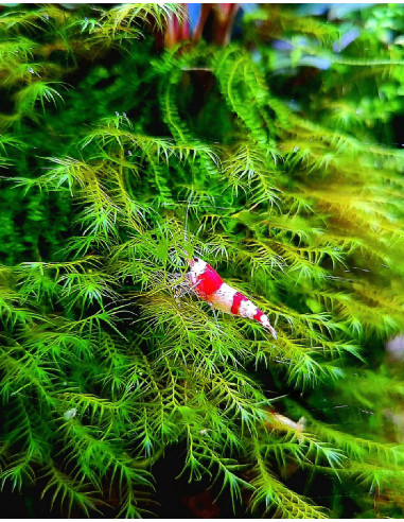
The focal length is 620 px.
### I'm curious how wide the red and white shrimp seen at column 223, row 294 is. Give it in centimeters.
roughly 0.5 centimeters

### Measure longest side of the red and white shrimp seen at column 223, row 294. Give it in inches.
roughly 0.8 inches

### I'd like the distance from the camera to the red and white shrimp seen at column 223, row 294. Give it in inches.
roughly 4.3 inches

